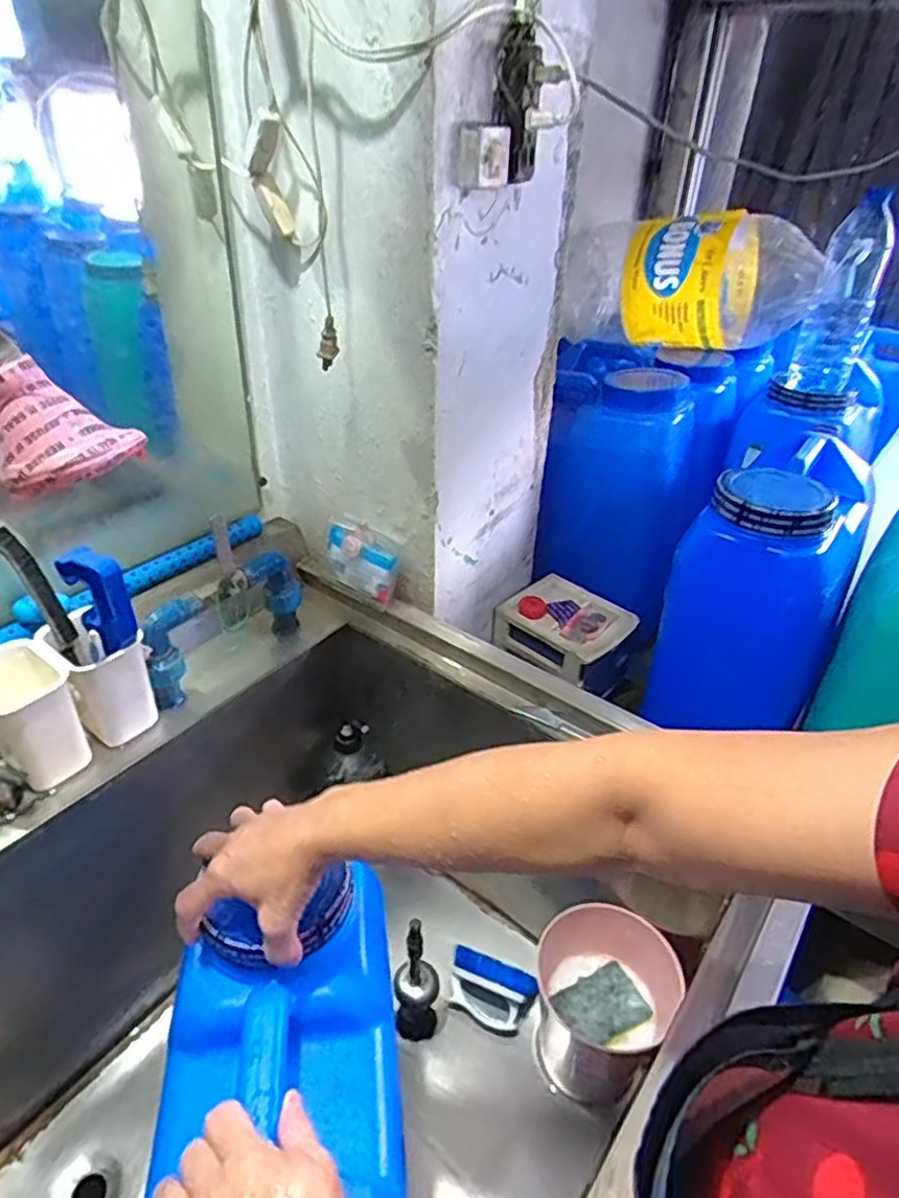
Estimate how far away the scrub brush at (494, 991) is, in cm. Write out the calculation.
Edge pixels: (451, 965), (536, 1000)
Actual span across the view ≈ 11.2 cm
Span in the image = √((536 − 451)² + (1000 − 965)²) = 92 px
Focal length ≈ 690 px
Distance from the camera = focal length × actual span / span in the image = 690 × 11.2 / 92 = 84.0 cm
